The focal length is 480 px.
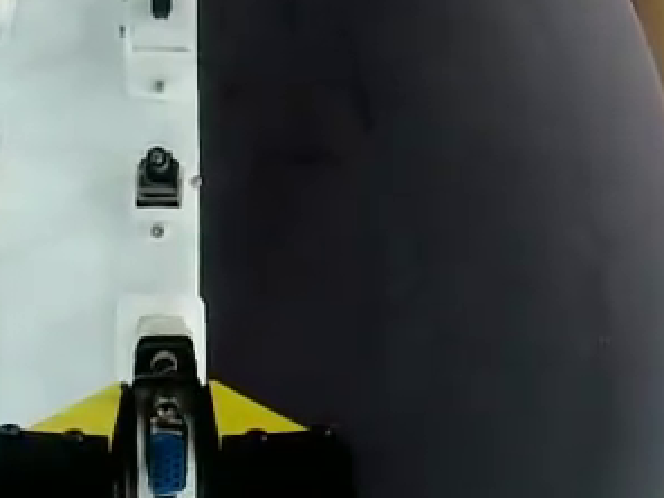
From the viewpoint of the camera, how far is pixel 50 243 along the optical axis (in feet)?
0.523

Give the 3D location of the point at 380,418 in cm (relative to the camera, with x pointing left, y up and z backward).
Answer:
(-2.6, -7.8, -21.3)

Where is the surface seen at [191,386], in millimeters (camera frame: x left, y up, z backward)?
(34, -36, -114)

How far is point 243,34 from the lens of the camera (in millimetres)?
208

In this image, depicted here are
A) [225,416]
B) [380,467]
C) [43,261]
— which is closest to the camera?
[225,416]

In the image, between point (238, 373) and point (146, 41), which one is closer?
point (146, 41)

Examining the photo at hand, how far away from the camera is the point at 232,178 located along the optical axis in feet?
0.647

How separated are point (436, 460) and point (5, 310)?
0.697 feet

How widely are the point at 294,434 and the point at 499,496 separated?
211 millimetres

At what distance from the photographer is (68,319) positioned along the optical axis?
0.524ft

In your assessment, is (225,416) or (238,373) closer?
(225,416)

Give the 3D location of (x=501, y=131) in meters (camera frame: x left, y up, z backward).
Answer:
(-0.103, 0.065, -0.262)

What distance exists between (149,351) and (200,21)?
0.159m

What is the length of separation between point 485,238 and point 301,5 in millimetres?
154

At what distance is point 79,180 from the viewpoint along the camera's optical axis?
0.545 ft

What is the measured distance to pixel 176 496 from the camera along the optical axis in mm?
104

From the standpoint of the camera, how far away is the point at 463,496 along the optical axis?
0.755ft

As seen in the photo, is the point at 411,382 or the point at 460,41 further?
the point at 460,41

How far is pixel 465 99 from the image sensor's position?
0.835 ft

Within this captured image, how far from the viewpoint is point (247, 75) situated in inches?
8.10

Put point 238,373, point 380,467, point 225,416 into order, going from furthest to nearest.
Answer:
point 380,467, point 238,373, point 225,416

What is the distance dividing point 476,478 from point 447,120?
193 mm

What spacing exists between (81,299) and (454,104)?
0.211 meters
